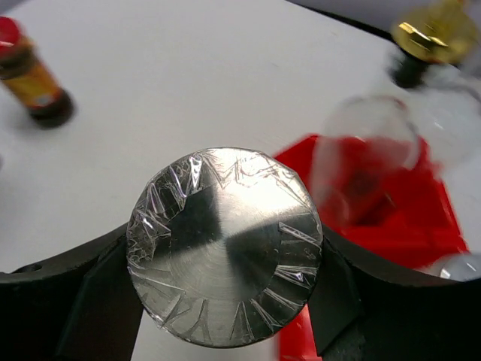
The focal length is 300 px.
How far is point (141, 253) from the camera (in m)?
0.098
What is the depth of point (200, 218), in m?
0.098
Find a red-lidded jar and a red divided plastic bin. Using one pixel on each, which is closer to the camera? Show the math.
Red-lidded jar: pixel (24, 74), depth ≈ 35.5 cm
Red divided plastic bin: pixel (418, 232), depth ≈ 29.2 cm
Comparison: 29.2 < 35.5
Closer: red divided plastic bin
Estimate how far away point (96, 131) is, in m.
0.440
